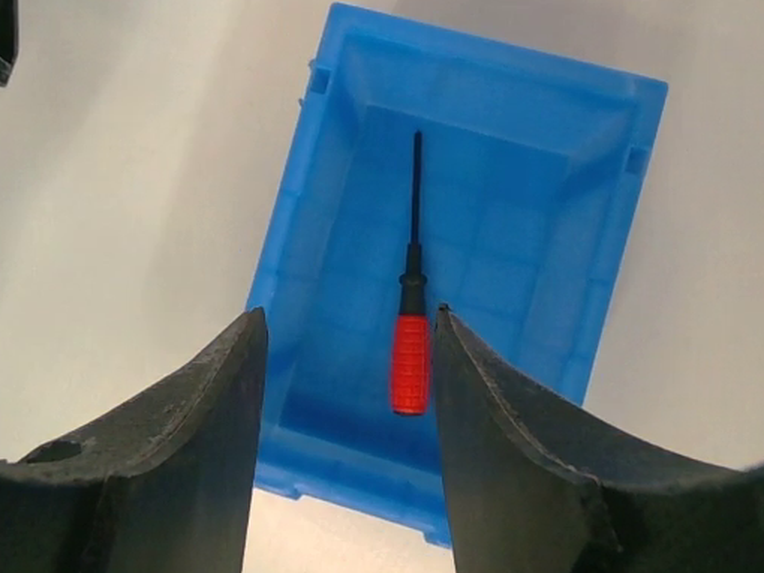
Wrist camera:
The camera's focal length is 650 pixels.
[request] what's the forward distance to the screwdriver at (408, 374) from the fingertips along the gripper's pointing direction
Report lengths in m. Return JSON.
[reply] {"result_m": 0.092}
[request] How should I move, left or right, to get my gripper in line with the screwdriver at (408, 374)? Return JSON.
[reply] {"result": "right"}
